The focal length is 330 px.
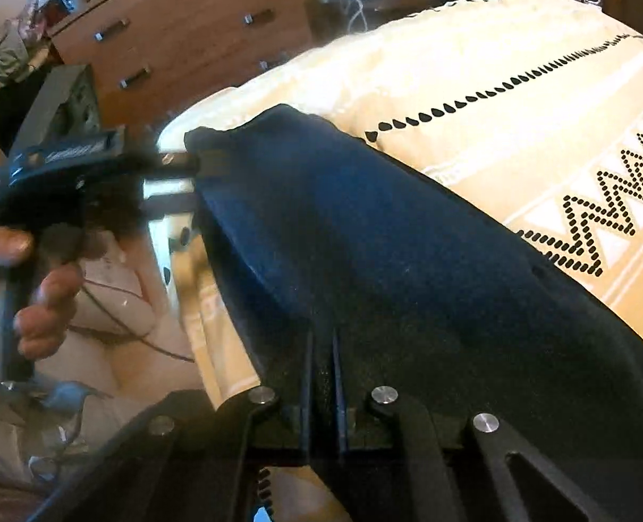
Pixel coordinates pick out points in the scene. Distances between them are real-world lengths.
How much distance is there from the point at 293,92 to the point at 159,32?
74.6 centimetres

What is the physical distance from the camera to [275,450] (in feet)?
0.212

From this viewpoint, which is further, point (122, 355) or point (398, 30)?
point (122, 355)

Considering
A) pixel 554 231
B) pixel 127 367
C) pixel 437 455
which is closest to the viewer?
pixel 437 455

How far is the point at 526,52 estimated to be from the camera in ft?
1.378

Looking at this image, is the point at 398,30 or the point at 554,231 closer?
the point at 554,231

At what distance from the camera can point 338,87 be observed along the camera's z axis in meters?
0.432

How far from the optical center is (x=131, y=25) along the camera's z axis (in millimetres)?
700

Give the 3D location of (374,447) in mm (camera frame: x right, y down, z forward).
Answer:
(12, 42, 64)

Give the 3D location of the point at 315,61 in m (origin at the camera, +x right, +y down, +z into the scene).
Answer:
(-0.010, -0.337, 0.483)

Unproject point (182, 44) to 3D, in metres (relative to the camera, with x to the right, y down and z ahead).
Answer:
(-0.457, -0.705, 0.831)

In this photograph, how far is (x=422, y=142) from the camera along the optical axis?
1.093 feet

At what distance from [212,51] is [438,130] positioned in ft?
3.039

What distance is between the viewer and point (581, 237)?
24.0cm

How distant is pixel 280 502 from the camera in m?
0.171

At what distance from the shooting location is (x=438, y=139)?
334 mm

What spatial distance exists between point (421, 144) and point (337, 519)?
0.353 m

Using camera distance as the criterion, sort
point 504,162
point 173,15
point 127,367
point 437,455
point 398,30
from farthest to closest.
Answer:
point 127,367, point 173,15, point 398,30, point 504,162, point 437,455

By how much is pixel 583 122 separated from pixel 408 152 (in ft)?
0.922

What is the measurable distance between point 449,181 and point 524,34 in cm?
51.6

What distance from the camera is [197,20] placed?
789mm

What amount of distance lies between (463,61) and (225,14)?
0.824 metres
